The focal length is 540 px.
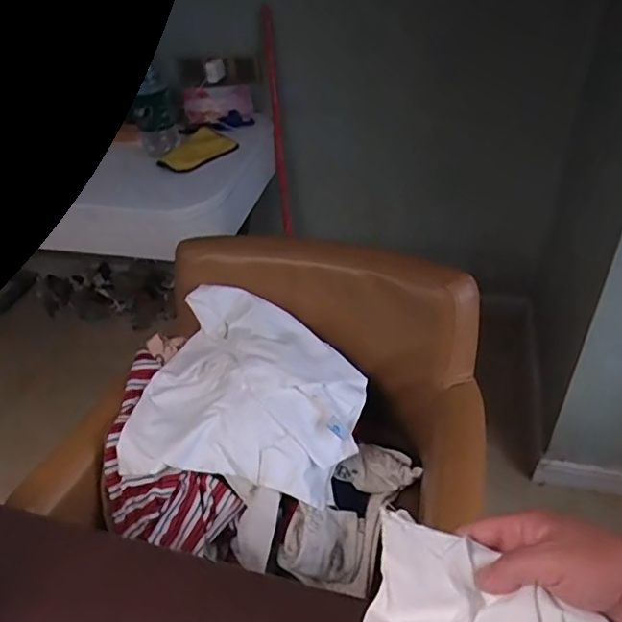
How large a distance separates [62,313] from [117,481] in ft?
5.528

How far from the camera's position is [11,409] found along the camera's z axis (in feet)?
6.602

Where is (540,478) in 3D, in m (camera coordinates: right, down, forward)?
(0.599, 0.436, 1.418)

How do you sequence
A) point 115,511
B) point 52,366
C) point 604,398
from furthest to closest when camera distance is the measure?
point 52,366 > point 604,398 > point 115,511

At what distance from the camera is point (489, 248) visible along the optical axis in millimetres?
1799

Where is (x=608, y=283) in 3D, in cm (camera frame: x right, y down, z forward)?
(52.6, -4.8, 96.3)

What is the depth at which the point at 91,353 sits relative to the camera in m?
2.143

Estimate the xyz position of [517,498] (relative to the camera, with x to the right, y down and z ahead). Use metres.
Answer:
(0.540, 0.490, 1.421)

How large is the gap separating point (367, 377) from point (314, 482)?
0.224 metres

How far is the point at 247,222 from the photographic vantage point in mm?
1793

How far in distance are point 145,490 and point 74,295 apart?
176.5 centimetres

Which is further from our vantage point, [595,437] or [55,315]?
[55,315]

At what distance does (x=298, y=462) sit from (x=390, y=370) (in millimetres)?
241

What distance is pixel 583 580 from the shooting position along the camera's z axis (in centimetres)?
38.2

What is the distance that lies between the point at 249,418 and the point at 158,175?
1.084 m

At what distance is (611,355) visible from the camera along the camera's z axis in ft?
3.537

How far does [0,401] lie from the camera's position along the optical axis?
2.050 m

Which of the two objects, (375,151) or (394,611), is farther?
(375,151)

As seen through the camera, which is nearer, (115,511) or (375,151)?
(115,511)

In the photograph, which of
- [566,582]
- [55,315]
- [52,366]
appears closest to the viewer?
[566,582]

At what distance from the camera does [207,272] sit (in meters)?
1.063

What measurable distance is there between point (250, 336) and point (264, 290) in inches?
3.93

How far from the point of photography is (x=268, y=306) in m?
1.034
